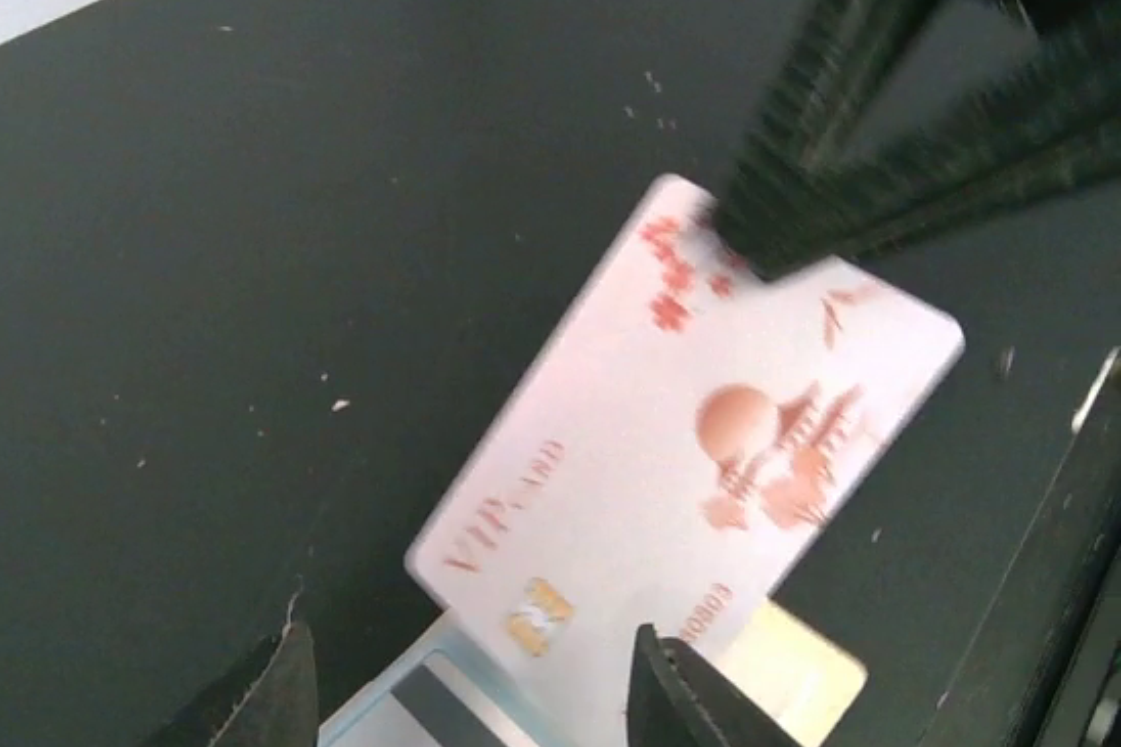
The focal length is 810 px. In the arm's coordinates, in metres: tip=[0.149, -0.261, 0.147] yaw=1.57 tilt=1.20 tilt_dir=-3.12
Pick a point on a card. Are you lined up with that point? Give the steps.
Card: at (700, 410)
Spot straight below the gripper: below the image
Offset right in the image: about 0.036 m
Offset up in the image: about 0.046 m
Image right, in the arm's axes = (cos(yaw), sin(yaw)) = (cos(1.57), sin(1.57)) = (0.001, 1.000)
Image up, in the arm's axes = (-sin(yaw), cos(yaw)) = (-1.000, 0.001)
Move = offset right * image right + offset up * image up = 0.036 * (0.001, 1.000) + 0.046 * (-1.000, 0.001) = (-0.046, 0.036) m
Goal = tip + move = (0.149, -0.261) + (-0.046, 0.036) = (0.103, -0.225) m
Distance to move = sqrt((-0.046)^2 + 0.036^2) = 0.058 m
Lined up (within 0.02 m)? 0.058 >= 0.02, so no
